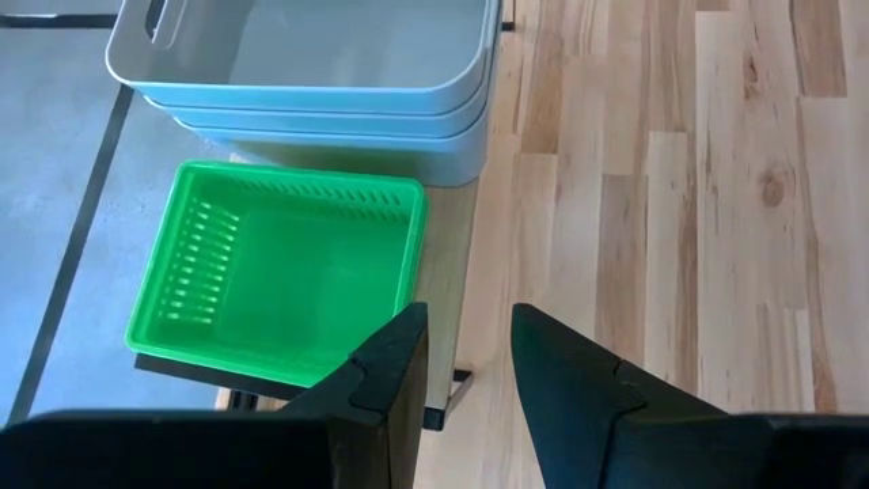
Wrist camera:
Q: Give the two-axis move, ignoring depth, that centers the gripper on the white bin seen at (382, 56). Use centimetres.
A: Move the gripper 4.8 cm to the left and 7.6 cm up.
Q: In the approach direction, what's the distance between the fingertips and the white bin seen at (382, 56) in centimetres?
A: 22.3 cm.
Q: By how much should the gripper move forward to bring its tips level with the green basket seen at (281, 273) in centimetres?
A: 18.3 cm along the approach axis.
Q: Give me the side offset to the green basket seen at (281, 273), measured from the fingertips. Use centimetres.
A: It comes to 11.9 cm to the left.
